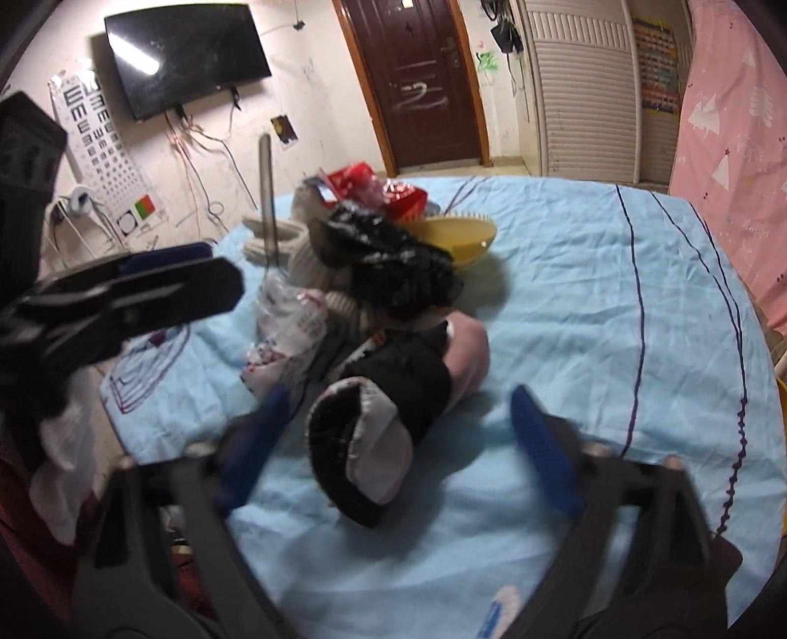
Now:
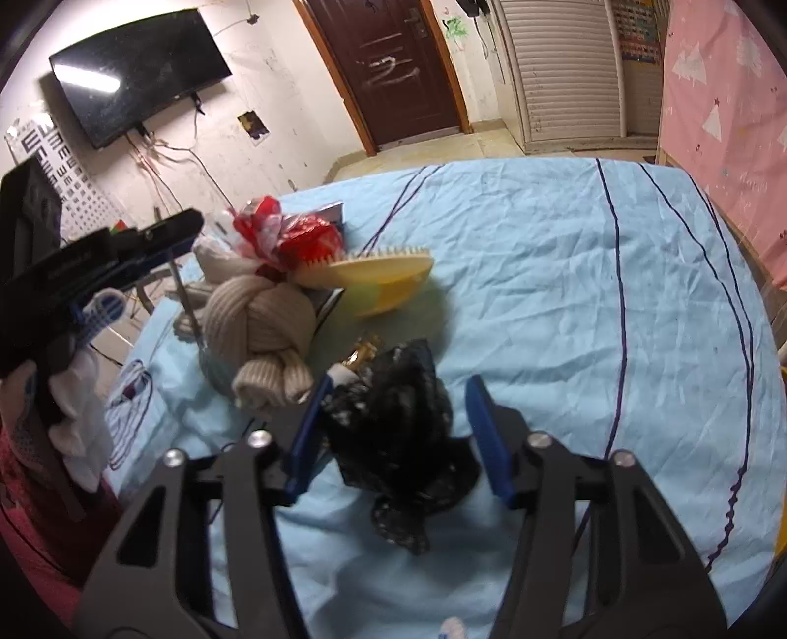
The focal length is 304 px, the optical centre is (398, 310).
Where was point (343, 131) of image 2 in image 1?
[367, 150]
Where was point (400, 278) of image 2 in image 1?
[473, 242]
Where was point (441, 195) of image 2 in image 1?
[492, 197]
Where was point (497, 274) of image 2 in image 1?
[543, 253]
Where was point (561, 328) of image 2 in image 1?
[595, 291]
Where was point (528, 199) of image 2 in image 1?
[563, 207]
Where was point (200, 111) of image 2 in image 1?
[237, 106]
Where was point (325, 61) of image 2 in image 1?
[360, 78]
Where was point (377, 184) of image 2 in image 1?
[431, 185]
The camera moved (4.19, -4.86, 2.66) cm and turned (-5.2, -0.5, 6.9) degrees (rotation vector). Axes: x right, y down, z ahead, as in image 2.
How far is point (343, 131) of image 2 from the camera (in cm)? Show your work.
Same point in image 1: (367, 150)
Lens distortion: too large to triangulate
Depth by eye ~ 219.9 cm
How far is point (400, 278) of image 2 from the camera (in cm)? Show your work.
Same point in image 1: (473, 242)
Lens distortion: small
With the camera's turn undone = (473, 242) rotated by (5.2, 0.5, -6.9) degrees = (467, 203)
Disparity in y = 203 - 278 = -75 px
Pixels from centre = 203 - 310 = -107 px
Depth = (focal length * move down - pixels from centre * move ahead) / disparity = (304 * (-4.86) - (-107) * 2.66) / (-75) = (-1477.44 - (-284.62)) / (-75) = -1192.82 / (-75) = 15.9 cm
